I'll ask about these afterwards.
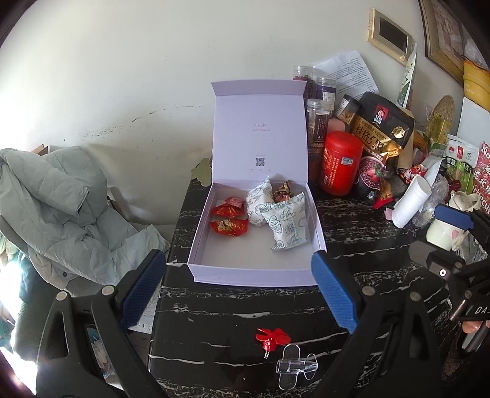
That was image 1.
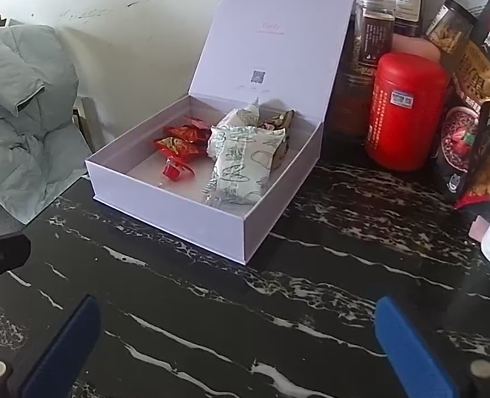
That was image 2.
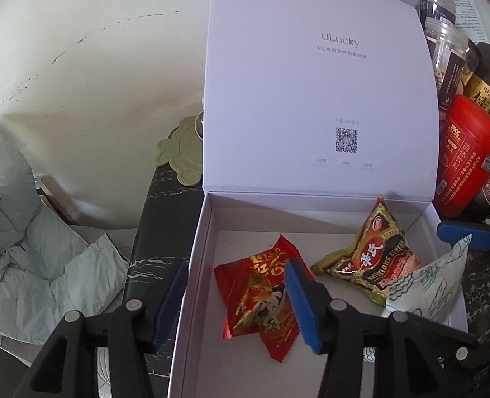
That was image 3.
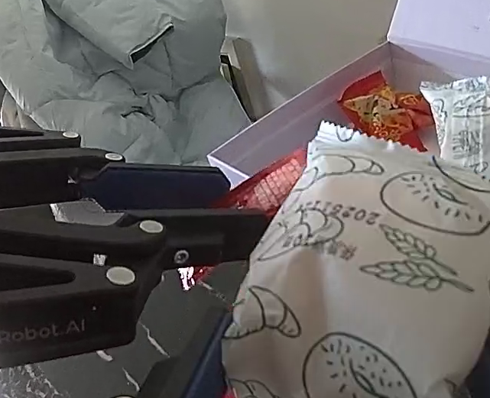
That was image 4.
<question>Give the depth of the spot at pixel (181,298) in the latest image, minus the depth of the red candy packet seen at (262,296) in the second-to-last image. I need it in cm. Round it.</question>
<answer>20cm.</answer>
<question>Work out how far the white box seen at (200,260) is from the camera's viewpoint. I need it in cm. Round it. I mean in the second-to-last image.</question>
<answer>About 15cm.</answer>
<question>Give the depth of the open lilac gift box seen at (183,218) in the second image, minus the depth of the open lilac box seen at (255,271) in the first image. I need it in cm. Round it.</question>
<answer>8cm.</answer>
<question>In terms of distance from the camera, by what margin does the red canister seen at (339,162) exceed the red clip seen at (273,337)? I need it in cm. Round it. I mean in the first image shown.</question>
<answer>About 20cm.</answer>
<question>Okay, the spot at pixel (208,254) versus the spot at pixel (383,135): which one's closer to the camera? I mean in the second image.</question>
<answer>The spot at pixel (208,254).</answer>
